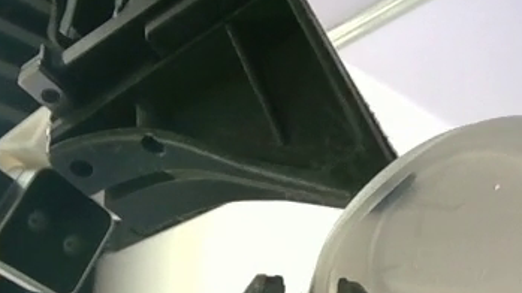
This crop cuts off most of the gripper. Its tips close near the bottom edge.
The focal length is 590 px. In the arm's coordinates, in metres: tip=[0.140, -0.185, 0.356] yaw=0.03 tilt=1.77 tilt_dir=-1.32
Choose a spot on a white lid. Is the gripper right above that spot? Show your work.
White lid: at (509, 242)
Going straight down, the gripper lands at: (311, 288)
Gap right in the image ≈ 0.046 m
Gap up in the image ≈ -0.015 m (measured in the arm's xy plane; from this camera angle, the point appears above the landing spot)
Image right, in the arm's axes = (cos(yaw), sin(yaw)) = (cos(0.03), sin(0.03)) = (1.000, 0.030)
Image up, in the arm's axes = (-sin(yaw), cos(yaw)) = (-0.030, 1.000)
Move = gap right × image right + gap up × image up = 0.046 × (1.000, 0.030) + (-0.015) × (-0.030, 1.000) = (0.046, -0.014) m
Goal = tip + move = (0.140, -0.185) + (0.046, -0.014) = (0.186, -0.199) m
Distance to move = √(0.046² + (-0.014)²) = 0.048 m
Lined up (within 0.02 m)? 0.048 ≥ 0.02, so no
